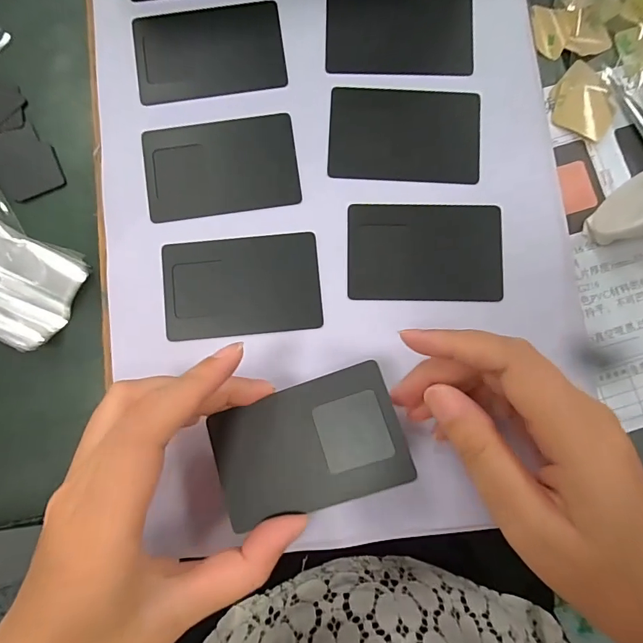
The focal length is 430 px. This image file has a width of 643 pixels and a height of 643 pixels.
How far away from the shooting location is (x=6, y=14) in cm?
25.9

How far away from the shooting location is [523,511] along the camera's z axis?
0.165 metres

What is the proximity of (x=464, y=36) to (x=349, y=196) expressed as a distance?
118 mm

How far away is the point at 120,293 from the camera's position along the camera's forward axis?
229 mm

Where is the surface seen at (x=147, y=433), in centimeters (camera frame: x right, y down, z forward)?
(-5.9, 3.8, 14.2)

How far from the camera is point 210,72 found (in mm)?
245

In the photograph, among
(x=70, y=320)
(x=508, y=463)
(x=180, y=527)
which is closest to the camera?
(x=508, y=463)

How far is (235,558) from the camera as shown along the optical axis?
0.170 m

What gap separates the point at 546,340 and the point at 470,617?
0.223m

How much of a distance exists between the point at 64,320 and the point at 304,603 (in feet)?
0.840

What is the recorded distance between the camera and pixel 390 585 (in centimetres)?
31.9

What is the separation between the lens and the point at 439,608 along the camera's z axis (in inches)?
12.27

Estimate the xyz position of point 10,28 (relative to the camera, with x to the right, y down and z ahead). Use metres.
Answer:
(-0.193, -0.182, 0.258)

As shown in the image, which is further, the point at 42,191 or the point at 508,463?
the point at 42,191

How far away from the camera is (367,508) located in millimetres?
222

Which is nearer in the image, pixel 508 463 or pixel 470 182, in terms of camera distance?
pixel 508 463

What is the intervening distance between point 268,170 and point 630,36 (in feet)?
0.780

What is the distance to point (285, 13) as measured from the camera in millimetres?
246

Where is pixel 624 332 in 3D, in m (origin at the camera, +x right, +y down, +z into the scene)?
(0.175, 0.006, 0.252)

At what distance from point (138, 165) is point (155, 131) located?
0.074 feet

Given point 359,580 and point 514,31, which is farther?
point 359,580

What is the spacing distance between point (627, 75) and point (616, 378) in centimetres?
18.4

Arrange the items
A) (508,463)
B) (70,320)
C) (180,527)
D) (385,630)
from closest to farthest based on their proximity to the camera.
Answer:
(508,463), (180,527), (70,320), (385,630)
